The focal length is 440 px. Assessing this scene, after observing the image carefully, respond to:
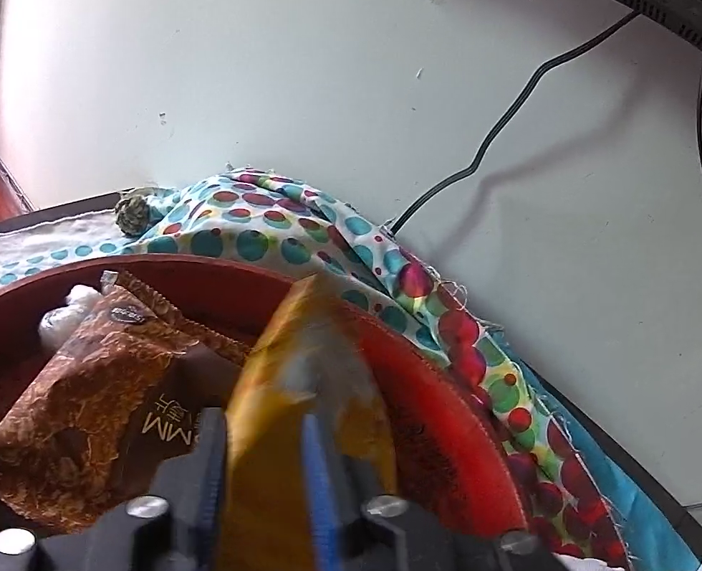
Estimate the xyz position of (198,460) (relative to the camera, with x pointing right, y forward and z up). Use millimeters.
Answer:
(-33, 89, -39)

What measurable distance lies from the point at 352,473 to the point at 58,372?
0.412 ft

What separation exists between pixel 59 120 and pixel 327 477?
3.543 ft

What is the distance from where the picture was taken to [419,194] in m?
0.408

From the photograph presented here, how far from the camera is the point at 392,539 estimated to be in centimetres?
7.2

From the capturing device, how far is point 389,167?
0.417 meters

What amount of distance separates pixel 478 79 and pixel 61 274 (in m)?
0.351

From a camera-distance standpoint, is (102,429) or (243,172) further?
(243,172)

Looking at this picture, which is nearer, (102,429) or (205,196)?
(102,429)

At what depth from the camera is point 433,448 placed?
25.6 cm

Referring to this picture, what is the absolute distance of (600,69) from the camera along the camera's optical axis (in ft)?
0.923

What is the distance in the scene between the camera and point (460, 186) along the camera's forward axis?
1.261ft

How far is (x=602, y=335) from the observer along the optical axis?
0.340 metres

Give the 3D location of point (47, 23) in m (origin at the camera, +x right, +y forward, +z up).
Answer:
(-0.707, 0.761, 0.680)

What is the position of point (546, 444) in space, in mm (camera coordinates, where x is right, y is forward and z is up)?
(142, 275, -106)

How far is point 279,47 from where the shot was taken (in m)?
0.445

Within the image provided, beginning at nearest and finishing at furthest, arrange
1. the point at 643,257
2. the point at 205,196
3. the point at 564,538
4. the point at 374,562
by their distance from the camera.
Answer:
the point at 374,562
the point at 564,538
the point at 643,257
the point at 205,196

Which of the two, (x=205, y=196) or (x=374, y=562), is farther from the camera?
(x=205, y=196)

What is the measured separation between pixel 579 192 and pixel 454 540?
326mm

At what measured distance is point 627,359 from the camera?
32.9 cm

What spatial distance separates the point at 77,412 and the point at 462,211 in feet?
1.125

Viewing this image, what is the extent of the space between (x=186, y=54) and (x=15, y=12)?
3.316 ft

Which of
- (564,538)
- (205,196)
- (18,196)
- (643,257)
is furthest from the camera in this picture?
(18,196)
